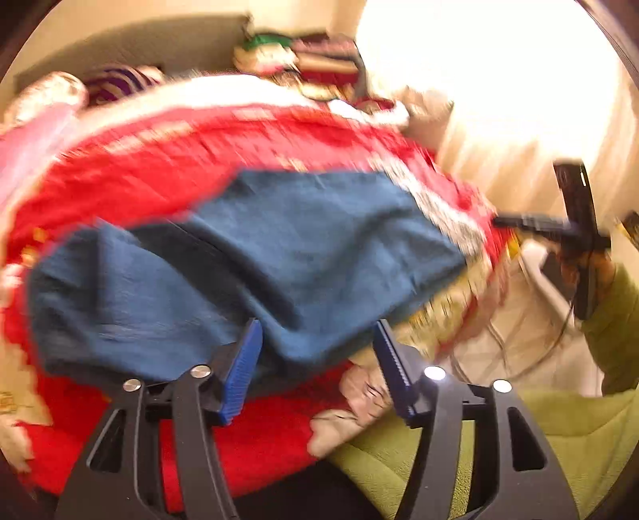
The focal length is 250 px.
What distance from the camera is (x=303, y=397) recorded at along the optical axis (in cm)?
15.8

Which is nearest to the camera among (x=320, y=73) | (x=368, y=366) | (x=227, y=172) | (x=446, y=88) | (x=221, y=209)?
(x=368, y=366)

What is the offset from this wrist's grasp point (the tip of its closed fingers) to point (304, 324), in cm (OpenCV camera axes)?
(-0.9, 0.8, 4.2)

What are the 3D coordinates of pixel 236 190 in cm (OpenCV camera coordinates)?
(-8.8, -8.0, 24.8)

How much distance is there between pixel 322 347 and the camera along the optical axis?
6.46 inches

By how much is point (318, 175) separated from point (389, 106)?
1597mm

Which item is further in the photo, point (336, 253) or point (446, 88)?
point (446, 88)

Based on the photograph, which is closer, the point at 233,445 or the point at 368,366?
the point at 233,445

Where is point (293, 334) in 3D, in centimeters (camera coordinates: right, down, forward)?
(-1.6, 4.8, 16.3)

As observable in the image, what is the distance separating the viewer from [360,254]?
0.238m

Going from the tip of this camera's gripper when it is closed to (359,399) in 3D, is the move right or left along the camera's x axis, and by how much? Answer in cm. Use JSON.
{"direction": "right", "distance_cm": 3.3}

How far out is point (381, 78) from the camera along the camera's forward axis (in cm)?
142.7

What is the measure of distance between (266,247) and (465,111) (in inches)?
68.33

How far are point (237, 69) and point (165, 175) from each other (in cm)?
191.8

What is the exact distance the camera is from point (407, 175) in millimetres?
381

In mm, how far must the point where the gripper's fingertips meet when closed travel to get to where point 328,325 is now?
49

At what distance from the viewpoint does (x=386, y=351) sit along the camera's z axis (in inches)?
3.57

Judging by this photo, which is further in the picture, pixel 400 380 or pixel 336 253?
pixel 336 253

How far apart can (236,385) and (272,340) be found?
0.081 m

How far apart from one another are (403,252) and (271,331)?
0.569ft

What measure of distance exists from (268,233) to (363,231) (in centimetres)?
10.1

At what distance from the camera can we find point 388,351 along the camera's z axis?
8.8 centimetres

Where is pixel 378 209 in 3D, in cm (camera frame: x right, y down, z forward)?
(7.5, -6.7, 29.0)

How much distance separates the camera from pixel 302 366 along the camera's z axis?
0.151 m

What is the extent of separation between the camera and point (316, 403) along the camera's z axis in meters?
0.158

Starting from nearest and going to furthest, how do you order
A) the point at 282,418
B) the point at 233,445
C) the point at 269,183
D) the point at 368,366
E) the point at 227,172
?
the point at 233,445 < the point at 282,418 < the point at 368,366 < the point at 269,183 < the point at 227,172

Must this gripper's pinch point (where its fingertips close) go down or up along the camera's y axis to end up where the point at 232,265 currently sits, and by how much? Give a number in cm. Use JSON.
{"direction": "up", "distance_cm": 3.4}
